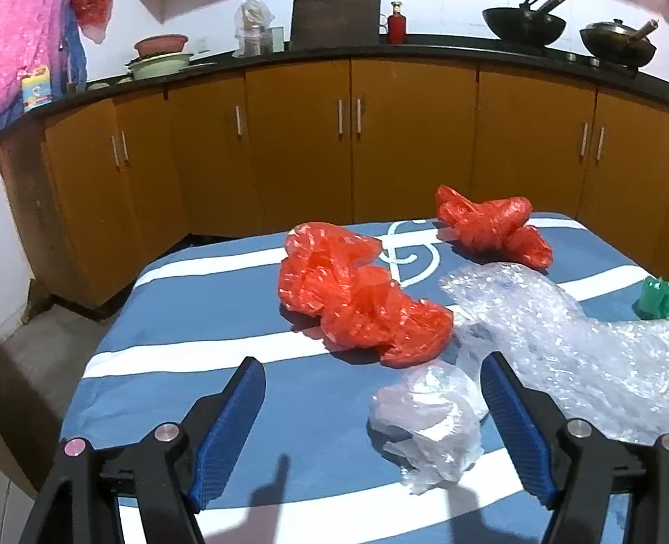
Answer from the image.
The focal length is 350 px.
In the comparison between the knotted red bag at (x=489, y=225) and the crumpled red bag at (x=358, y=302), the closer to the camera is the crumpled red bag.
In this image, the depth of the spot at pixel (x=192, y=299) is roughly 30.4 centimetres.
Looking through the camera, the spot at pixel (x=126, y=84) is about 96.0 centimetres away.
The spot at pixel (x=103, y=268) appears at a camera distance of 107.2 centimetres.
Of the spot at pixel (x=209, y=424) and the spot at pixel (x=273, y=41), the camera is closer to the spot at pixel (x=209, y=424).
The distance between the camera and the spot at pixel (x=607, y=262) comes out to 30.3 centimetres.
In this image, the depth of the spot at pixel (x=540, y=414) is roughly 7.3 centimetres.
